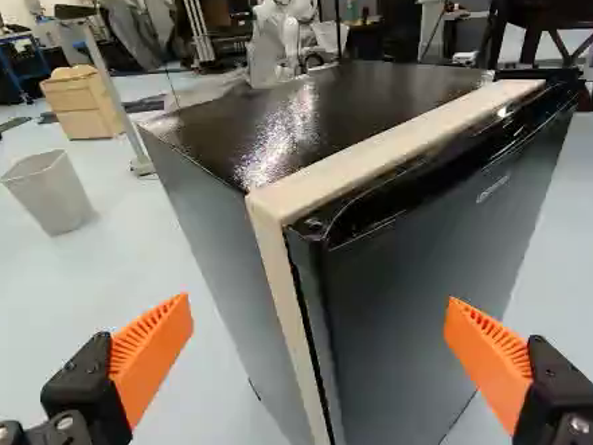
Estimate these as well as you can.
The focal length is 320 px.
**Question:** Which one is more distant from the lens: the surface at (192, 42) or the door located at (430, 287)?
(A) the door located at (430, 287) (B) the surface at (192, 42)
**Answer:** (B)

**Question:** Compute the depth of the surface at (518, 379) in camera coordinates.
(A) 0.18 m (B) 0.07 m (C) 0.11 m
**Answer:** (C)

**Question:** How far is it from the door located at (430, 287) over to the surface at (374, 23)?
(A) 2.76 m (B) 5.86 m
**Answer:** (A)

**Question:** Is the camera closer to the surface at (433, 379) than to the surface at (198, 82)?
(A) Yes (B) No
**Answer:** (A)

